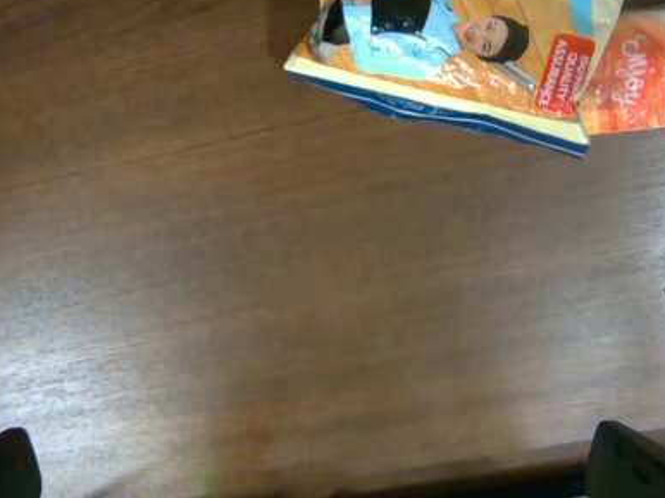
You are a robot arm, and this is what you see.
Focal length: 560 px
Operator: Given the wrist camera frame, should the end effector be moved up or down to point directly at the packet at (x=455, y=33)? Reply in plain English.
Robot: I'd say up.
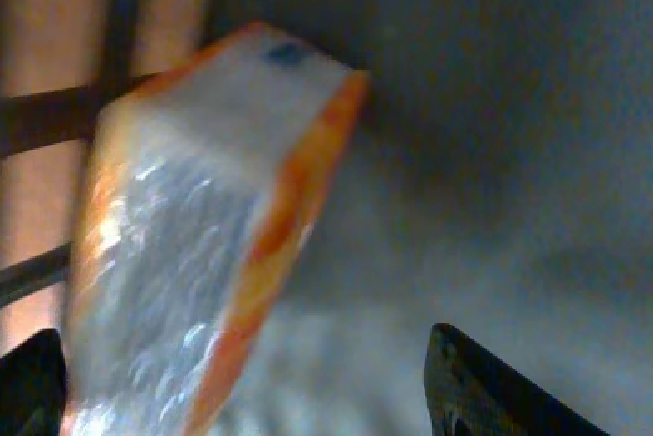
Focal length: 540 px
Operator: Given the wrist camera frame, should the end effector be moved up or down to point directly at the packet at (x=198, y=238)? Reply in plain English.
Robot: I'd say up.
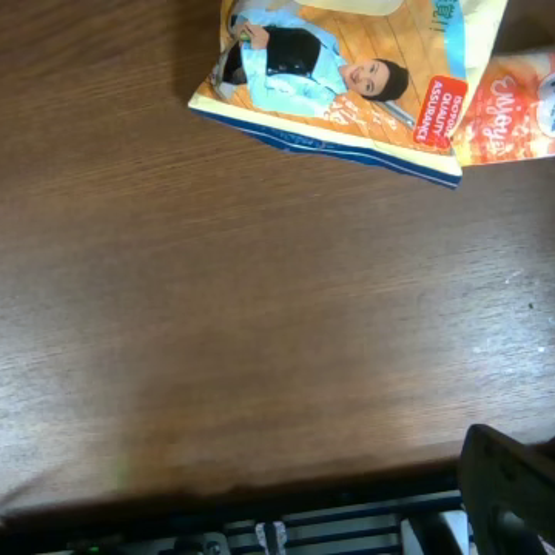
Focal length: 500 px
Operator: Given the wrist camera frame, should the end effector be moved up or down to point directly at the snack packet at (x=341, y=70)? Reply in plain English.
Robot: I'd say up.
